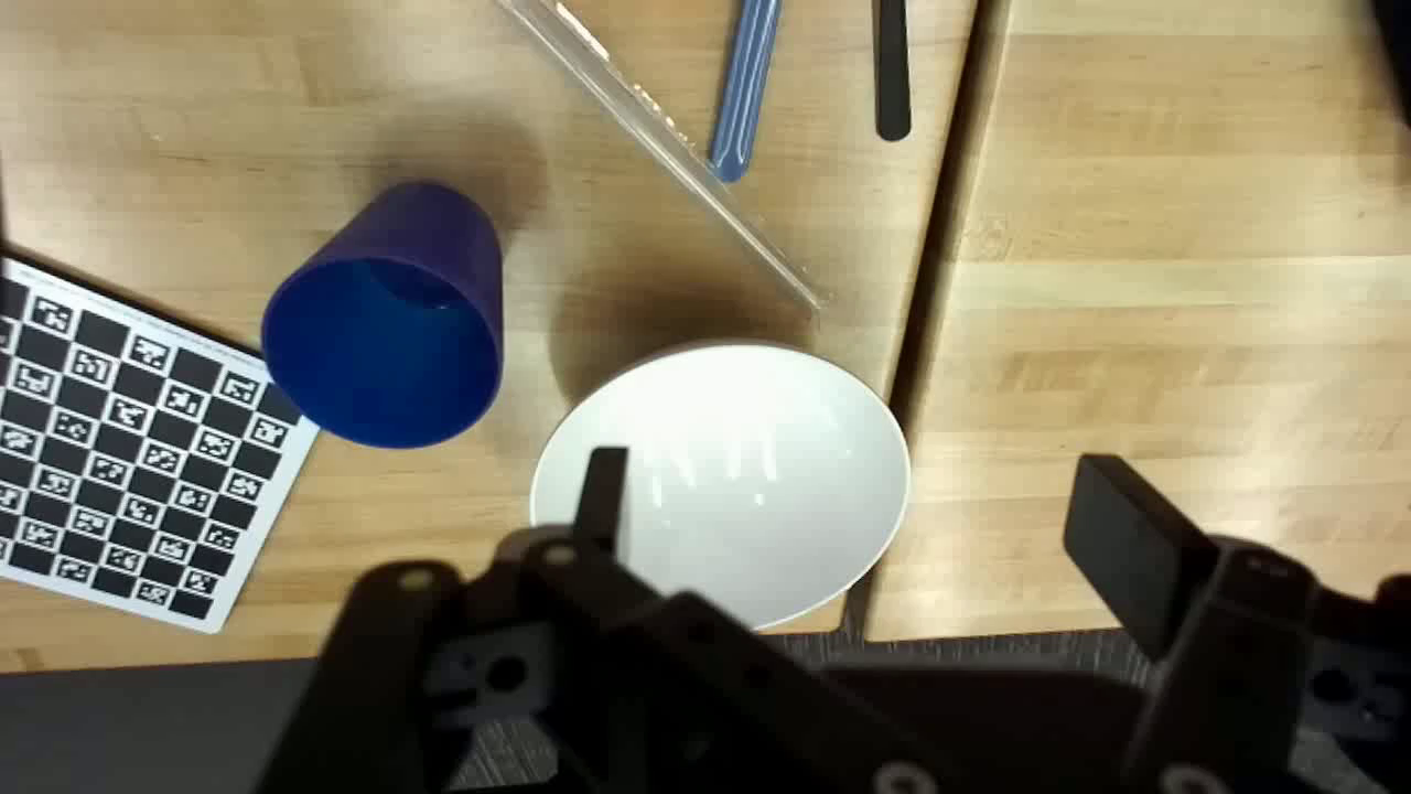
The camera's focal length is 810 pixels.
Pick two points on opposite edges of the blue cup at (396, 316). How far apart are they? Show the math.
True size ≈ 8.1 cm
Endpoints: (328, 241), (484, 412)
Size in the image = sqrt((484 - 328)^2 + (412 - 241)^2) = 231 px
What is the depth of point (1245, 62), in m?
0.355
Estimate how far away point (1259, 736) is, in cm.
7.6
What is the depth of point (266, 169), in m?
0.337
